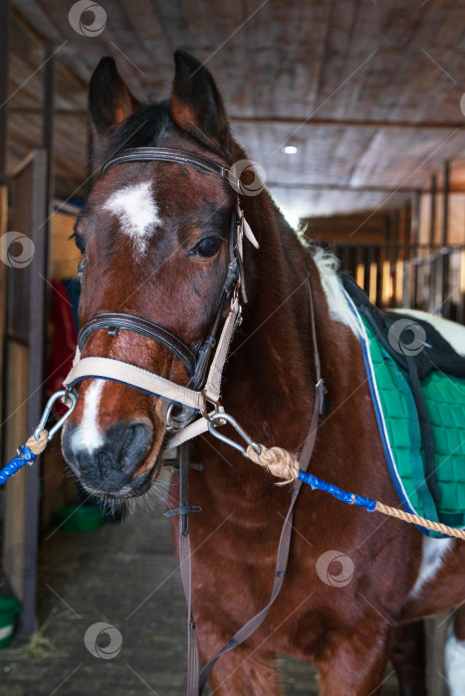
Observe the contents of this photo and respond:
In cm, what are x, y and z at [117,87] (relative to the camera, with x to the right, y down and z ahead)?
(-29, -65, 154)

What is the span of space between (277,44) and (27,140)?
14.5 ft

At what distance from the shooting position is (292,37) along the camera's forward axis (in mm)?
4590

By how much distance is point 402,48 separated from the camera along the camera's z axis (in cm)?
477

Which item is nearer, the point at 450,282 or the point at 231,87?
the point at 231,87

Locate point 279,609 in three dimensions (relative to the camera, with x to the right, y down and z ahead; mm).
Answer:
(128, 712, 1675)

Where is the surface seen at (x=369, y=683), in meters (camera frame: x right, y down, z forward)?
(0.38, 0.92, 1.68)

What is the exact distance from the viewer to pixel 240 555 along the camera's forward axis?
1.67 meters

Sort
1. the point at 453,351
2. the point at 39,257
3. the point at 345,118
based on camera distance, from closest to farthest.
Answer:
1. the point at 453,351
2. the point at 39,257
3. the point at 345,118

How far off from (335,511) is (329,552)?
11cm

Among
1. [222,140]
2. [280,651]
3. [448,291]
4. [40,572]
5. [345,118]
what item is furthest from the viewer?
[448,291]

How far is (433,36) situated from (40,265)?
3376mm

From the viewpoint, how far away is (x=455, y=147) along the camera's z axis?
7.58m

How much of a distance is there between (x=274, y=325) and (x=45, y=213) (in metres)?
2.28

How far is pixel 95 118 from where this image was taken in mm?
1571

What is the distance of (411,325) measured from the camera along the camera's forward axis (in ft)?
7.20

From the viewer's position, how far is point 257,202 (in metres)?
1.61

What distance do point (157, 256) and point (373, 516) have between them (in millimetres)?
972

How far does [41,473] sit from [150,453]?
3.54m

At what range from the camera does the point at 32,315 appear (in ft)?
10.8

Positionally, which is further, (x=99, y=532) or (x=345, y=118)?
(x=345, y=118)

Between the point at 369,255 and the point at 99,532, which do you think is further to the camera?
the point at 369,255

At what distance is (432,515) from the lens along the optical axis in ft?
5.83
